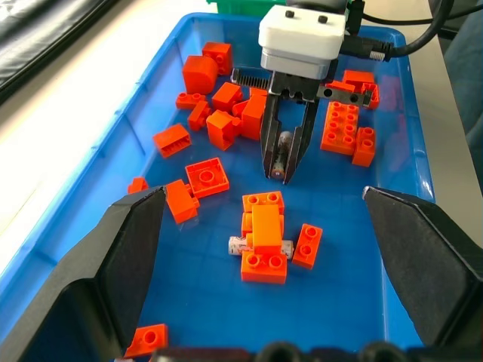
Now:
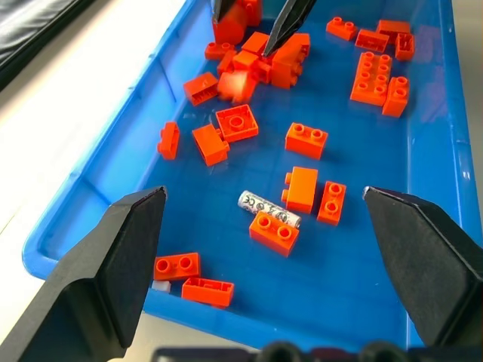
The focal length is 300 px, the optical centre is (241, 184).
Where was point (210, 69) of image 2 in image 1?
[180, 121]
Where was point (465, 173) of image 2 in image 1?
hidden
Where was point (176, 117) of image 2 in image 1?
[145, 172]
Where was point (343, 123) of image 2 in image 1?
[314, 174]
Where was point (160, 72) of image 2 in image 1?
[127, 127]
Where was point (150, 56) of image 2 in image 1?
[116, 112]
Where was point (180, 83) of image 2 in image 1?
[149, 136]
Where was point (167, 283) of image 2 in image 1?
[130, 360]
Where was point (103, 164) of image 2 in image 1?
[61, 231]
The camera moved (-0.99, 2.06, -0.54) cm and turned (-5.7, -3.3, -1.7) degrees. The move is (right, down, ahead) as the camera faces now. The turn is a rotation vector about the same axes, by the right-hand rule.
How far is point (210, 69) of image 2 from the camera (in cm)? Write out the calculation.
In image 1: (180, 121)
Lens distortion: small
Corrected for the turn = (180, 121) rotated by (5.7, 3.3, 1.7) degrees = (199, 88)
Parallax in y = 88 - 69 = 19 px
Pixels from centre = 88 - 184 = -96 px
Depth = (focal length * move down - pixels from centre * move ahead) / parallax = (300 * 2.06 - (-96) * (-0.54)) / 19 = (618 - 51.84) / 19 = 566.16 / 19 = 29.8 cm
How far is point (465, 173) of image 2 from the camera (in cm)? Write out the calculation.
In image 1: hidden, so can't triangulate
Depth by eye: about 16.2 cm
